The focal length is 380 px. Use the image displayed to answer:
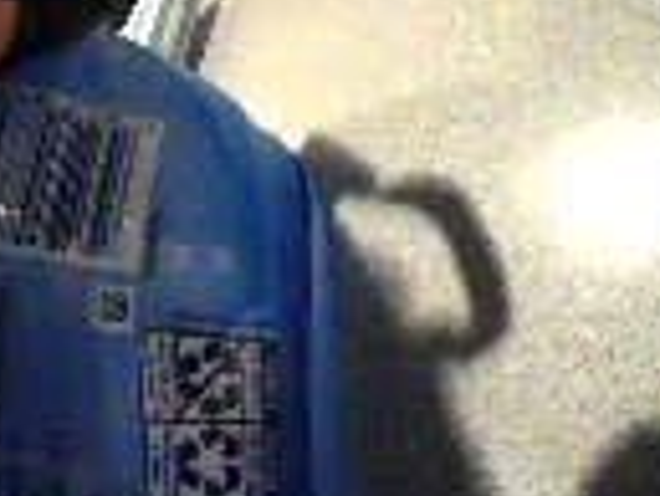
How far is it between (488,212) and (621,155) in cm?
2.0

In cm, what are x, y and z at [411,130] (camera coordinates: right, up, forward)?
(1.5, 2.1, 6.6)

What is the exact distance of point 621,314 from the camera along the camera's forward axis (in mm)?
38

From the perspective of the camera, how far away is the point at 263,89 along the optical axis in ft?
0.363

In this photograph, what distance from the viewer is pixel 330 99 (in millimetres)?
86

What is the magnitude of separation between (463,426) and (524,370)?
1.2 cm

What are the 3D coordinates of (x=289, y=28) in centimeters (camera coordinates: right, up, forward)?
(-1.3, 6.8, 10.8)

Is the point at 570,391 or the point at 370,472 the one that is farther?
the point at 370,472

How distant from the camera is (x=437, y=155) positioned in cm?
6.2

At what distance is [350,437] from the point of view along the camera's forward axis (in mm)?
66

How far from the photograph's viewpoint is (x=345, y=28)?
0.087 metres

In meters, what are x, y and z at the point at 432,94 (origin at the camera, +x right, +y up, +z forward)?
(0.018, 0.027, 0.064)

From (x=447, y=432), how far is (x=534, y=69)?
56 millimetres

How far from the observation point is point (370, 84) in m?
0.076

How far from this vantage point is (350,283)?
0.072 meters

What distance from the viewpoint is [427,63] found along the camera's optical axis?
2.58 inches

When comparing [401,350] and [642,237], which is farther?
[401,350]

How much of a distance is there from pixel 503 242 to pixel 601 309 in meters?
0.016

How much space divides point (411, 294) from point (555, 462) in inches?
1.27

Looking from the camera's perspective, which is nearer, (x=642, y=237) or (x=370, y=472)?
(x=642, y=237)

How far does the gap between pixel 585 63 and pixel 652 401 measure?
4.5 centimetres
